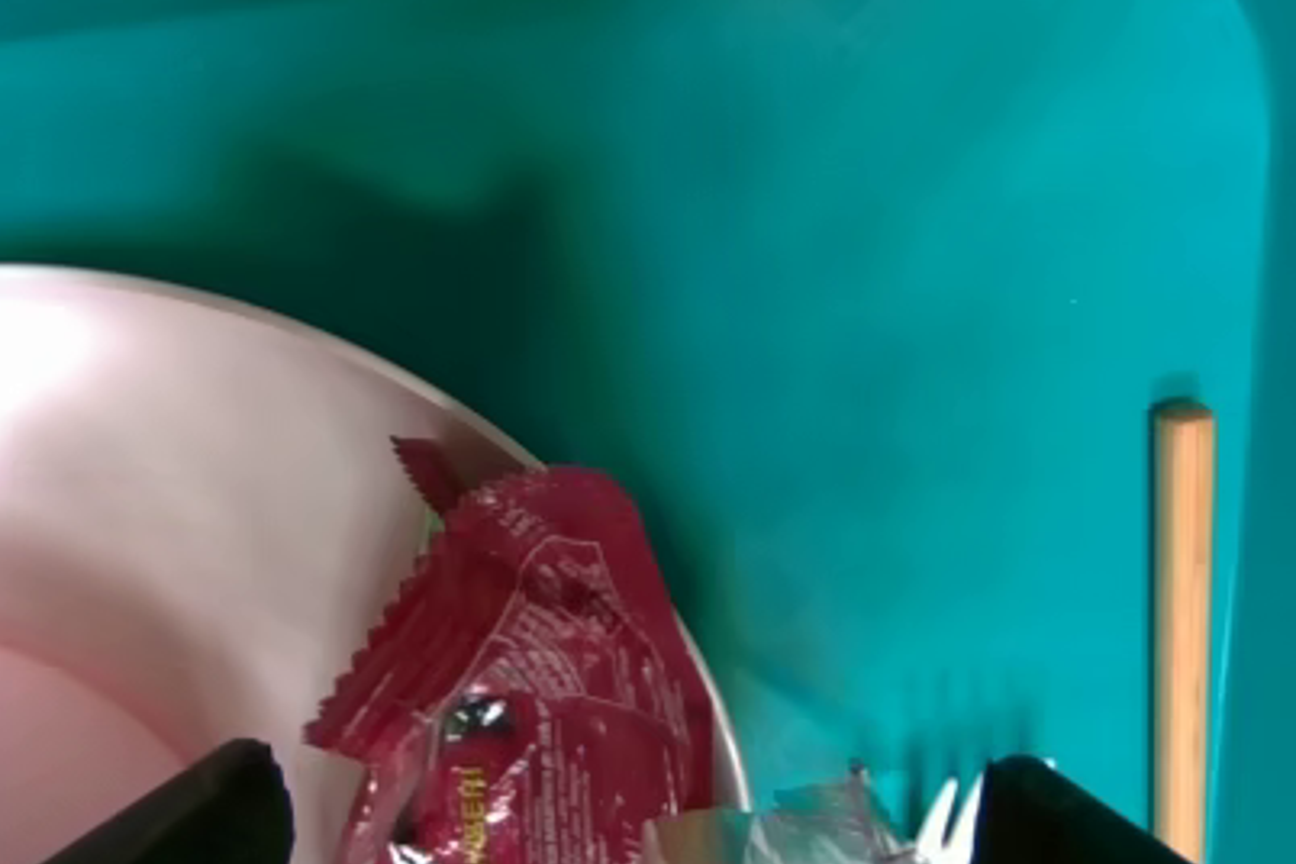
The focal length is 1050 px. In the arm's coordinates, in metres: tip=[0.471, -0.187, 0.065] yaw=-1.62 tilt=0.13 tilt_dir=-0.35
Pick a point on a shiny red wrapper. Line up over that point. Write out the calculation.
Shiny red wrapper: at (514, 710)
Going straight down, the gripper lands at: (618, 659)
Gap right in the picture ≈ -0.011 m
Gap up in the picture ≈ -0.005 m
Picture right, in the arm's axes = (cos(yaw), sin(yaw)) = (cos(-1.62), sin(-1.62)) = (-0.049, -0.999)
Picture up, in the arm's axes = (-sin(yaw), cos(yaw)) = (0.999, -0.049)
Move = gap right · picture right + gap up · picture up = -0.011 · (-0.049, -0.999) + (-0.005) · (0.999, -0.049) = (-0.004, 0.011) m
Target = tip + move = (0.471, -0.187) + (-0.004, 0.011) = (0.467, -0.176) m
Distance to move = √((-0.004)² + 0.011²) = 0.012 m
Lined up to begin with (within 0.02 m)? 0.012 < 0.02, so yes
